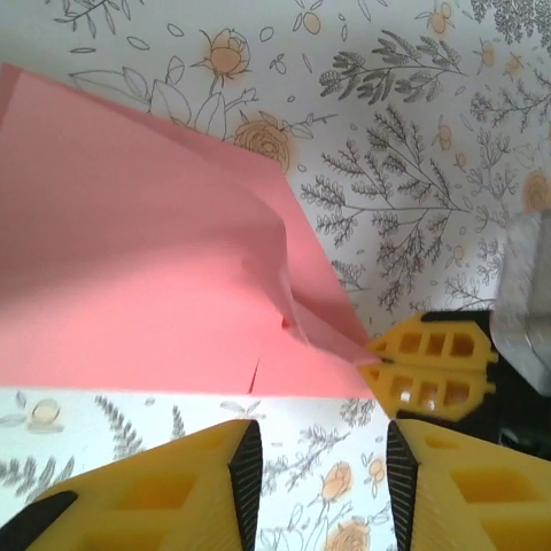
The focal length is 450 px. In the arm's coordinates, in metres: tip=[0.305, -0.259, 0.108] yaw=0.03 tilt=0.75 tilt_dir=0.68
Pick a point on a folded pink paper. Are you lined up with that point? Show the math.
Folded pink paper: at (117, 253)
Where the gripper would land, going straight down: (175, 363)
Offset right in the image ≈ -0.021 m
Offset up in the image ≈ 0.042 m
Image right, in the arm's axes = (cos(yaw), sin(yaw)) = (cos(0.03), sin(0.03)) = (1.000, 0.030)
Image up, in the arm's axes = (-sin(yaw), cos(yaw)) = (-0.030, 1.000)
Move = offset right · image right + offset up · image up = -0.021 · (1.000, 0.030) + 0.042 · (-0.030, 1.000) = (-0.022, 0.041) m
Target = tip + move = (0.305, -0.259) + (-0.022, 0.041) = (0.283, -0.218) m
Distance to move = √((-0.022)² + 0.041²) = 0.047 m
Lined up (within 0.02 m)? 0.047 ≥ 0.02, so no
